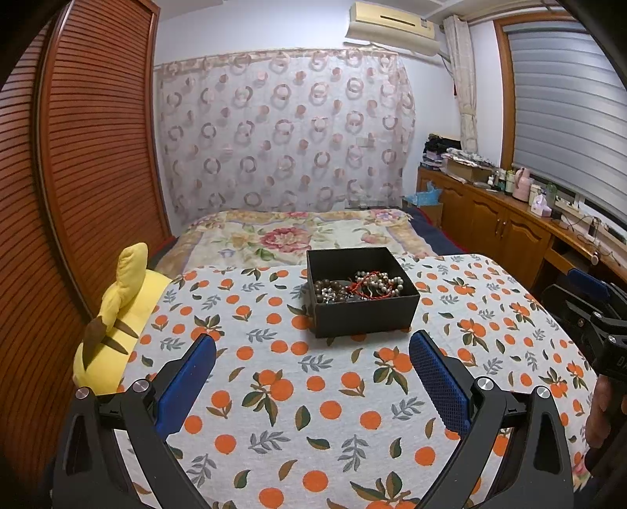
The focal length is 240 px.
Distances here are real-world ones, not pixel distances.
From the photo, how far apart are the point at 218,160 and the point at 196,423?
210.5 centimetres

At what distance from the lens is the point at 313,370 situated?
24.9 cm

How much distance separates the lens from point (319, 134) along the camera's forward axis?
186.9cm

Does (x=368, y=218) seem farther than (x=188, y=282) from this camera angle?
Yes

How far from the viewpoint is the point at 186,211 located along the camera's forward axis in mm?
2014

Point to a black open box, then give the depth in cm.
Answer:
[366,313], 27.4 cm

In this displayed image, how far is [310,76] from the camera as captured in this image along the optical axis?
158.2 cm

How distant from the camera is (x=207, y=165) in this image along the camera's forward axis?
1.845 m

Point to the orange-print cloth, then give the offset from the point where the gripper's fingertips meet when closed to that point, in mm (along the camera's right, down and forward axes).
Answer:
(298, 396), offset (-15, 97, 90)

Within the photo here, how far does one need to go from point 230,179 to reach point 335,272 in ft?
6.264

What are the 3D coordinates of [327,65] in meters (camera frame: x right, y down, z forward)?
(0.123, -1.736, 1.537)

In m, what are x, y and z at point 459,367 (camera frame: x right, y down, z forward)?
(0.056, 0.038, 0.074)

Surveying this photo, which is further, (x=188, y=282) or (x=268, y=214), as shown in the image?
(x=268, y=214)

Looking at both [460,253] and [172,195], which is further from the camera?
[172,195]

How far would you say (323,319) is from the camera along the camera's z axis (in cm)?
27.3

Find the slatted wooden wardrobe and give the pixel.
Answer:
[78,196]

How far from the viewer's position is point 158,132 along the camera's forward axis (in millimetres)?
1579

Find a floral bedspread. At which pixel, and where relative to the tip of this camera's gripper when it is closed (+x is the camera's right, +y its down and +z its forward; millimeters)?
[298,235], offset (-77, -195, 1097)

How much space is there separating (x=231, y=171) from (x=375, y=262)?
1929 millimetres

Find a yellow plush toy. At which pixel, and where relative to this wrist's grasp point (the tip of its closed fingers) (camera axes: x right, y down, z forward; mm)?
(114,325), offset (-431, 93, 248)

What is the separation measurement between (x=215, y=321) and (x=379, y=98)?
2.236m

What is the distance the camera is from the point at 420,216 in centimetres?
143.2
